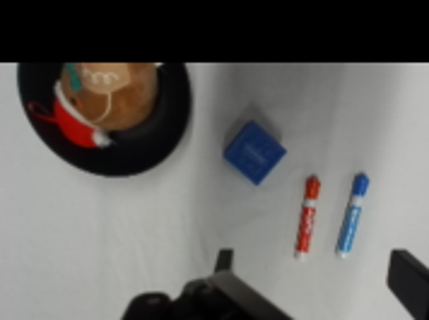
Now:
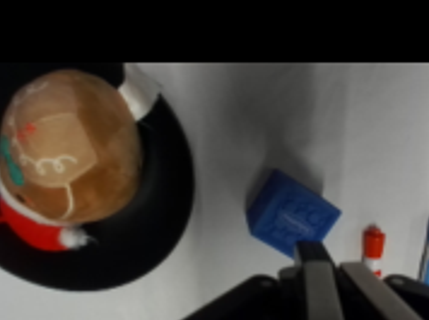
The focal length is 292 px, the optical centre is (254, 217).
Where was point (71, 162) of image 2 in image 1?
[114, 78]
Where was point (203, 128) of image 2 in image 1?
[201, 83]
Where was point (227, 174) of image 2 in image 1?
[214, 119]
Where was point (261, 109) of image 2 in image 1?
[244, 76]
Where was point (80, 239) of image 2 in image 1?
[106, 141]
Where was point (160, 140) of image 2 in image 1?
[170, 84]
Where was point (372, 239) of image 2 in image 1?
[311, 184]
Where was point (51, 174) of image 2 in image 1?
[101, 84]
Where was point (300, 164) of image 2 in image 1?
[266, 121]
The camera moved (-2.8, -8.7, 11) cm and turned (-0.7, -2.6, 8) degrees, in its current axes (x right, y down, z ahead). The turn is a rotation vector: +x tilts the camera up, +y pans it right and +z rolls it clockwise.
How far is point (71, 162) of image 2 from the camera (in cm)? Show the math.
Match in image 1: (114, 78)
Lens distortion: small
Corrected for the turn = (114, 78) rotated by (0.7, 2.6, -8) degrees = (111, 96)
Shift in y = 96 − 162 = -66 px
Pixels from centre = 96 − 217 = -121 px
Depth = (focal length × move down − pixels from centre × move ahead) ÷ shift = (292 × (-8.7) − (-121) × 11) ÷ (-66) = (-2540.4 − (-1331)) ÷ (-66) = -1209.4 ÷ (-66) = 18.3 cm
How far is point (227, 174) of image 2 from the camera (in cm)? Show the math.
Match in image 1: (214, 119)
Lens distortion: small
Corrected for the turn = (214, 119) rotated by (0.7, 2.6, -8) degrees = (214, 121)
Shift in y = 121 − 174 = -53 px
Pixels from centre = 121 − 217 = -96 px
Depth = (focal length × move down − pixels from centre × move ahead) ÷ shift = (292 × (-8.7) − (-96) × 11) ÷ (-53) = (-2540.4 − (-1056)) ÷ (-53) = -1484.4 ÷ (-53) = 28.0 cm
